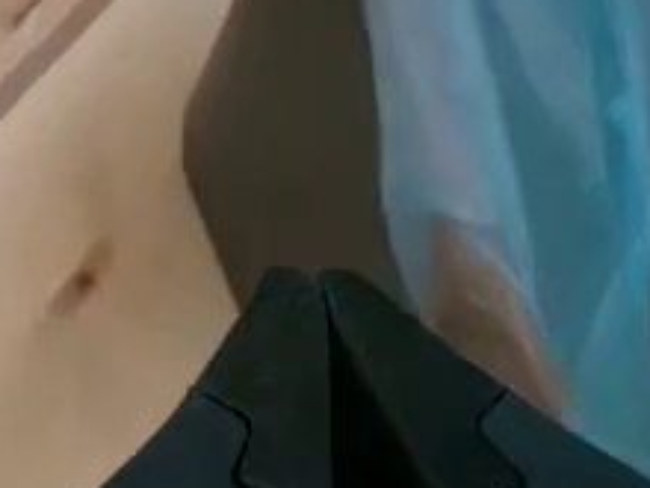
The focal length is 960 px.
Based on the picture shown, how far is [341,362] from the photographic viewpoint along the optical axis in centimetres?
8.4

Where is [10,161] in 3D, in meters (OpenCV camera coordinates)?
(-0.096, -0.025, 0.281)

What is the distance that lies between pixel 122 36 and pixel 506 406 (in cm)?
25.7

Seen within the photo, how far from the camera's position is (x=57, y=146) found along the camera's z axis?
28.9cm

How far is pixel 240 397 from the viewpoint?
0.238 ft

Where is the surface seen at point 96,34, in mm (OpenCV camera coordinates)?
(-75, -68, 300)

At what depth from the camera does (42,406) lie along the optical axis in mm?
274

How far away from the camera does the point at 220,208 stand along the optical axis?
11.52 inches

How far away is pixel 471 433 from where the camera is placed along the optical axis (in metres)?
0.069

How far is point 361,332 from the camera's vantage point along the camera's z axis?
0.087 metres

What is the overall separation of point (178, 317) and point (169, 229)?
0.091ft

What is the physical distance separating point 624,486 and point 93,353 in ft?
0.778

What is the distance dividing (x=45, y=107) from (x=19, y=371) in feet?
0.263

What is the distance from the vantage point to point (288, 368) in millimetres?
79

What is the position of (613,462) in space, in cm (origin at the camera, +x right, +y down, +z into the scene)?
(1.9, 1.4, 6.6)

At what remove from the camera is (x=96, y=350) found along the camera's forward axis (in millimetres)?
284

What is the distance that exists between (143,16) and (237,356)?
0.249 m

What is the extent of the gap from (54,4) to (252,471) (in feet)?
0.865
